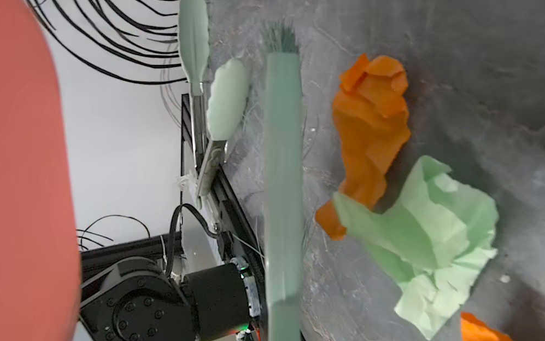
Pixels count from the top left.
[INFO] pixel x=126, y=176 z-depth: 24 inches
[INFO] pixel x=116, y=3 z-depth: 19 inches
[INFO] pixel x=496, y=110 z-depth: 5 inches
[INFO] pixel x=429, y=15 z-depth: 6 inches
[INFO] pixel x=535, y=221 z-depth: 5 inches
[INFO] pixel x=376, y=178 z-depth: 7 inches
